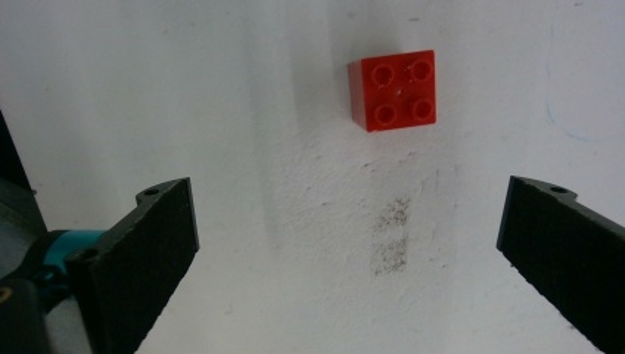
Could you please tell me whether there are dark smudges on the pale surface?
Yes, there are dark smudges on the pale surface.
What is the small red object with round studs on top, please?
A toy building brick
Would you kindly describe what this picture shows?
A red toy brick with four studs sits on a scuffed white surface, with two black gripper fingers reaching in from the left and right.
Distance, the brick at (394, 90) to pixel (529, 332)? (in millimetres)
215mm
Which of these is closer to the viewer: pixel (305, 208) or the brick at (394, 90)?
the brick at (394, 90)
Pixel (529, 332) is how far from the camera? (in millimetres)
231mm
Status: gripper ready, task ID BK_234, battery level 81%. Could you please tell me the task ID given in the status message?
The task ID is BK_234.
